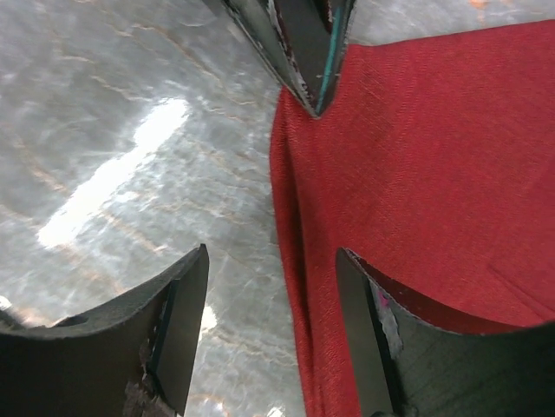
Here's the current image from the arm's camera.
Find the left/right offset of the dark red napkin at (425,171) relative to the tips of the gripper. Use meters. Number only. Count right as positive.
+0.087
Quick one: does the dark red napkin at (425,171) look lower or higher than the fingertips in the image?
Higher.
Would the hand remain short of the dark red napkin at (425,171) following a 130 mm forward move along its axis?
No.
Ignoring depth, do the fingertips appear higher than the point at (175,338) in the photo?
Yes.
